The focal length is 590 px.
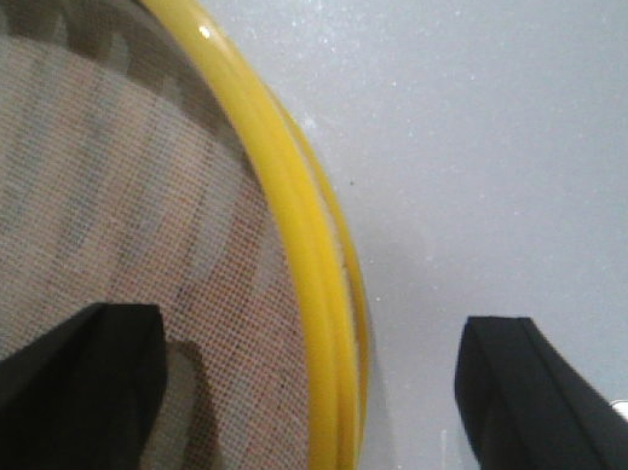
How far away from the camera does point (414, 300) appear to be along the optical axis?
161 millimetres

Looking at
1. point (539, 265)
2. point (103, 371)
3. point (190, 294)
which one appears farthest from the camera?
point (539, 265)

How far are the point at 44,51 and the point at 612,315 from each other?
15.7 cm

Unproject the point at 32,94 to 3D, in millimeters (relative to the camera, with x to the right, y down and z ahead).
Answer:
(-68, -34, 143)

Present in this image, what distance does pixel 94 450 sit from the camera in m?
0.077

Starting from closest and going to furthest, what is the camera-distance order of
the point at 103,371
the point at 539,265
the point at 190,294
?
the point at 103,371
the point at 190,294
the point at 539,265

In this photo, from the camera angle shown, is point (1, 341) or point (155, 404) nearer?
point (155, 404)

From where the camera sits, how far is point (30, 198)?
142 millimetres

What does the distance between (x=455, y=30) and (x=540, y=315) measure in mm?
80

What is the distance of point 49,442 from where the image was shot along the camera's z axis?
78mm

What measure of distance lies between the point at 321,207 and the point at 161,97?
2.32 inches

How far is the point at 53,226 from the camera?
0.141 m

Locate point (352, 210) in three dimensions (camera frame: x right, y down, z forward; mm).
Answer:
(11, -7, 164)

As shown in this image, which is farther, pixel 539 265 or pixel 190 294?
pixel 539 265

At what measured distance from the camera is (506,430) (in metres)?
0.087

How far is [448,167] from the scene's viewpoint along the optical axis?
0.529 feet

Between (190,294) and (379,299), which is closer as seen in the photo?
(190,294)

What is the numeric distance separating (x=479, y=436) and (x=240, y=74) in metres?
0.073

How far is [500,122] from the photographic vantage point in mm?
160

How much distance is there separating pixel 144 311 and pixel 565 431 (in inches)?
2.83

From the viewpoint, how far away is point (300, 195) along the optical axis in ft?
0.323

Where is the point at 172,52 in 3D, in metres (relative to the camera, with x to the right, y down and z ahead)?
(-0.033, -0.042, 0.137)

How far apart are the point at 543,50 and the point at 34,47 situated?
0.427 feet
